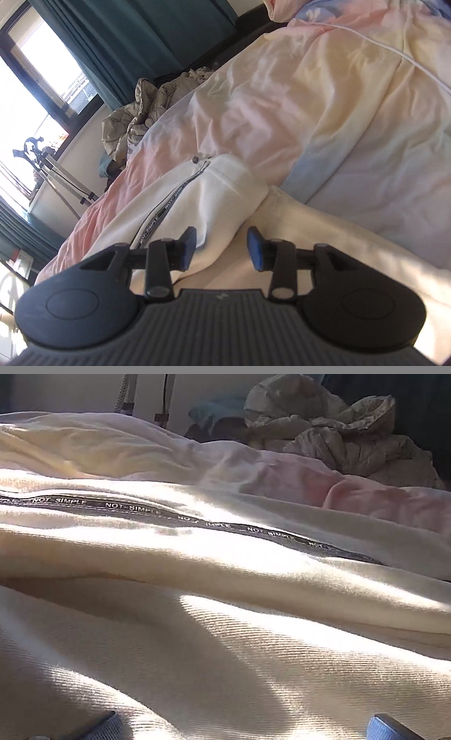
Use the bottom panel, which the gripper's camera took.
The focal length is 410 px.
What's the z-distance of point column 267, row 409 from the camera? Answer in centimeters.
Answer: 125.6 centimeters
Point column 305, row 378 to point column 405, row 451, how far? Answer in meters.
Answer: 0.426 meters
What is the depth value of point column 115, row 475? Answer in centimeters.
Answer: 41.7 centimeters
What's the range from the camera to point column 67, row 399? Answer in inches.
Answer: 59.9 inches
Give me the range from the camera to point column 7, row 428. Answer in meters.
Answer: 0.427 meters
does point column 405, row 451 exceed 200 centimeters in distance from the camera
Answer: No
